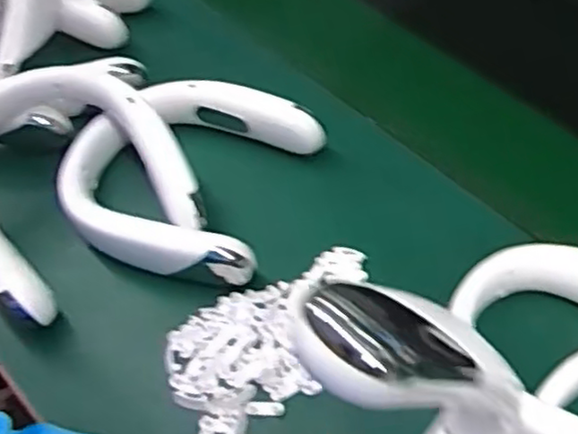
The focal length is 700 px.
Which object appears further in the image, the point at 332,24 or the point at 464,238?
the point at 332,24

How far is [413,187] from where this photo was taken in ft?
2.240

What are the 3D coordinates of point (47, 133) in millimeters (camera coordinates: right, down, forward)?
(-211, -76, 658)

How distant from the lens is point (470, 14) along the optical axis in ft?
6.446

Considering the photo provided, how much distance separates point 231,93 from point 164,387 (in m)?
0.276

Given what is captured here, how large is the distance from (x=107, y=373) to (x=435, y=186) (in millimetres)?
339

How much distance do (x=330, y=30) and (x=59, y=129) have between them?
1.142ft

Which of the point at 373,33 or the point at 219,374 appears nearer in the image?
the point at 219,374

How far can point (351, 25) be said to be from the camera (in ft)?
2.778

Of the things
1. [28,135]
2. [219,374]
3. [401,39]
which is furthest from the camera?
[401,39]

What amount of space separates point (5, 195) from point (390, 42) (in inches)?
17.61

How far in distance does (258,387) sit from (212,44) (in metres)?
0.410

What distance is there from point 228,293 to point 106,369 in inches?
4.25

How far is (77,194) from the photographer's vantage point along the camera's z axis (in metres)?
0.615

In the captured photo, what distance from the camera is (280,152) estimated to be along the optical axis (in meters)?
0.699

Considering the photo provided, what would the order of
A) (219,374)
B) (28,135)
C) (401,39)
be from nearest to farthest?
1. (219,374)
2. (28,135)
3. (401,39)

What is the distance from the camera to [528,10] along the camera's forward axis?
6.147 feet

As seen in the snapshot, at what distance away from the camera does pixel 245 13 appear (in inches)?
34.01

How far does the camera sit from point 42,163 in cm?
67.9

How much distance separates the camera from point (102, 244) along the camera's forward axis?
60.0cm

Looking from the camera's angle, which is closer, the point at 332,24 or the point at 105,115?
the point at 105,115

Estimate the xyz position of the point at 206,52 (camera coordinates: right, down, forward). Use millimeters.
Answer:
(-88, -181, 780)

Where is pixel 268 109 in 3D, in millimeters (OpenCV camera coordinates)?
(-18, -101, 660)
